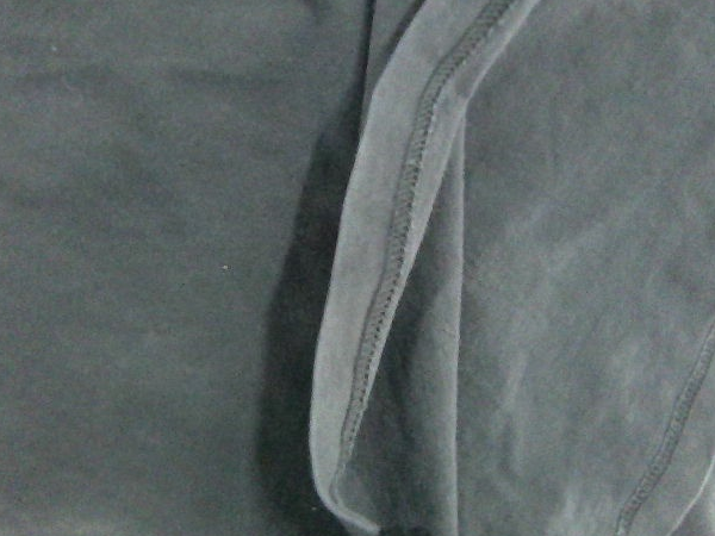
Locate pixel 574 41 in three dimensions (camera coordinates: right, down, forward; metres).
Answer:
(0.080, -0.084, 0.202)

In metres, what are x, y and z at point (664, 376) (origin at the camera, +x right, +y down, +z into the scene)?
(0.114, 0.040, 0.204)

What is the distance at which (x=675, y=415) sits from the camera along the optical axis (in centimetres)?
20.4

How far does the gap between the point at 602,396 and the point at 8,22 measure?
232 mm

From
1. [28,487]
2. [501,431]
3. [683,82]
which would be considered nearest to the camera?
[28,487]

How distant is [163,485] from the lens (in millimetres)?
169

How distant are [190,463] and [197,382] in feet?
0.081

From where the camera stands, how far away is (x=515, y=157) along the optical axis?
195 millimetres

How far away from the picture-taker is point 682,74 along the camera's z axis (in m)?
0.210

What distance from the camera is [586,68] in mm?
203

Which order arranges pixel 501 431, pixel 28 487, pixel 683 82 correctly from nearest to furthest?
1. pixel 28 487
2. pixel 501 431
3. pixel 683 82

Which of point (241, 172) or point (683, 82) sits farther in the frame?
point (683, 82)

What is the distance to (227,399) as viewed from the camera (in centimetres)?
17.3

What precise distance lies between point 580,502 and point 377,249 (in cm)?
11.7

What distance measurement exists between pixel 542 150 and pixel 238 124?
0.107 m

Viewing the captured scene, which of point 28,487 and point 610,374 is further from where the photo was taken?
point 610,374

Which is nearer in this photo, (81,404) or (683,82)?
(81,404)

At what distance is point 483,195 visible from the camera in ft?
0.624

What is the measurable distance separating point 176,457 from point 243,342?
0.040m

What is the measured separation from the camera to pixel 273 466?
0.174 m

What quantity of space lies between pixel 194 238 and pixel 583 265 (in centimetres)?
13.5

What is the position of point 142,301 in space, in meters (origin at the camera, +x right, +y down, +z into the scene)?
(-0.066, 0.010, 0.170)

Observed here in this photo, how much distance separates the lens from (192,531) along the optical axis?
0.169m
